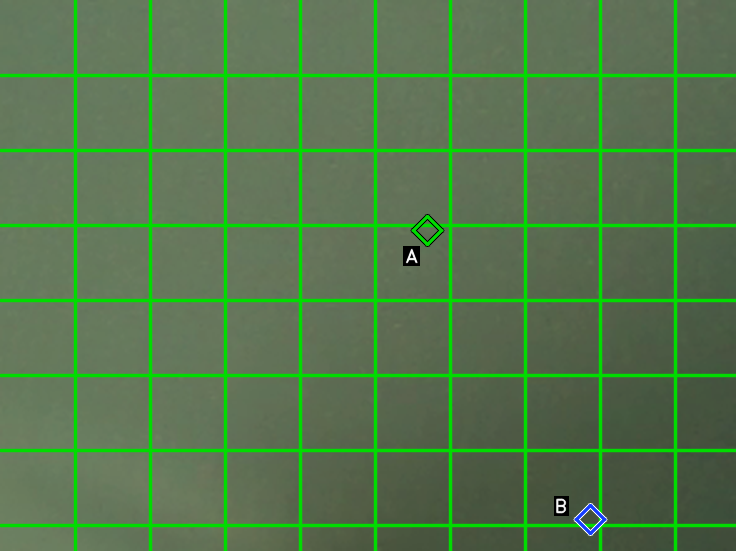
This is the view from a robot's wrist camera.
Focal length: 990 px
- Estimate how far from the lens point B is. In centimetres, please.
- ~7.5 cm
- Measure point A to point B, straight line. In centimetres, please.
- ~2.6 cm
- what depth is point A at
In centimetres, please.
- ~8.0 cm
